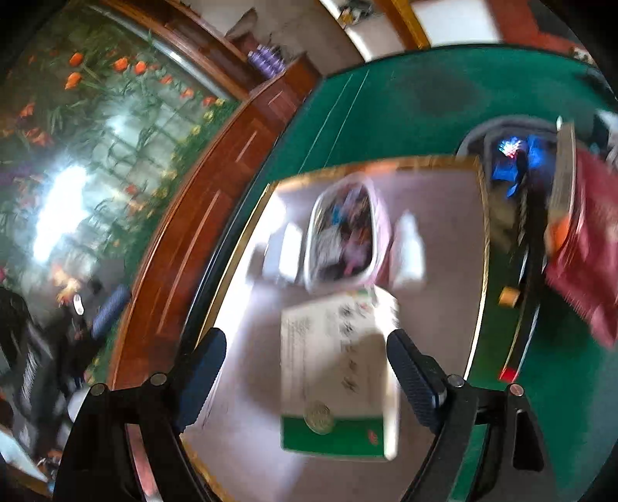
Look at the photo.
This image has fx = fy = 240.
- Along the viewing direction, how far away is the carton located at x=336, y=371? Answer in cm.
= 12.0
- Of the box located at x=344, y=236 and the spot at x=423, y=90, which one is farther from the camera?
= spot at x=423, y=90
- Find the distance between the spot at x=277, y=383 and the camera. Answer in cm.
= 18.5
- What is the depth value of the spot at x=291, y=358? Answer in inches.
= 5.5
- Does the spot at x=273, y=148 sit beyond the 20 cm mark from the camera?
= Yes.
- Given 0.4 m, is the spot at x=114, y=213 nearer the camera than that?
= No.
